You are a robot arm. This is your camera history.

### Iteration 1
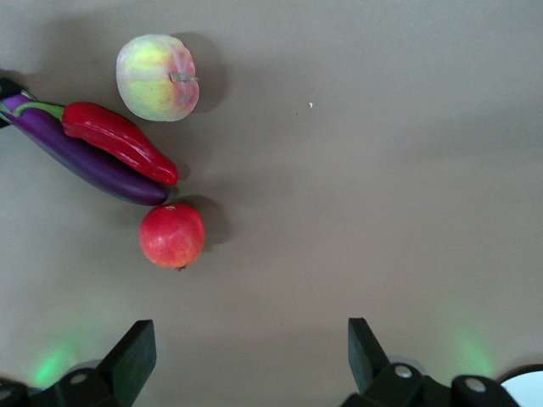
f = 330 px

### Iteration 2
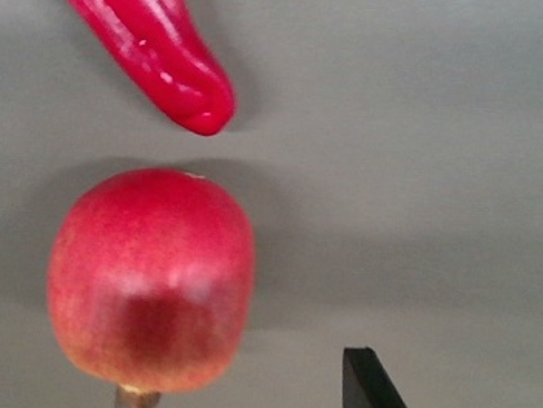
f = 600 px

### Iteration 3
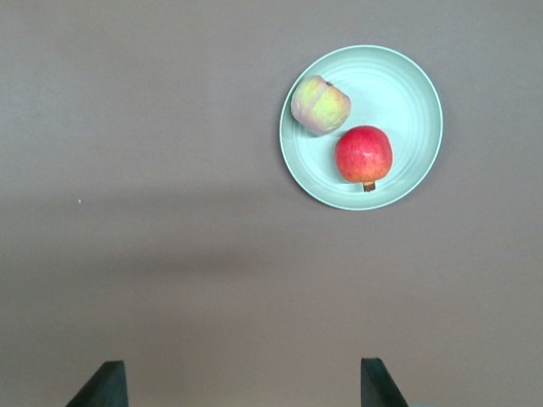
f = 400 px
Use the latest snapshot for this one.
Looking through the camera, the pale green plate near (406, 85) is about 552 mm away.
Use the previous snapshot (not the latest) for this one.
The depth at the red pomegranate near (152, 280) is 195 mm.
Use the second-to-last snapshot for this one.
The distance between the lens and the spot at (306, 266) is 261 mm.
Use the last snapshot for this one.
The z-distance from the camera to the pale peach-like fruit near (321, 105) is 514 mm.
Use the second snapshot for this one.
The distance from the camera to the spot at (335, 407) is 289 mm.
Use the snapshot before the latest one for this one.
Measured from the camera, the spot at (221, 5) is 219 mm away.
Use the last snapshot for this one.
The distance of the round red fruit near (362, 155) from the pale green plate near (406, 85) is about 128 mm.
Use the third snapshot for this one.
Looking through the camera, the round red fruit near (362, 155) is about 515 mm away.
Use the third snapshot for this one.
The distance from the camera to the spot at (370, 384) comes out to 129 mm.
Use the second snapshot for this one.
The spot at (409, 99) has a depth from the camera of 237 mm.
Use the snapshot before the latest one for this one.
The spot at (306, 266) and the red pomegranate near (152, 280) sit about 85 mm from each other.
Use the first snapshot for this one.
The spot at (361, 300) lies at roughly 471 mm from the camera.
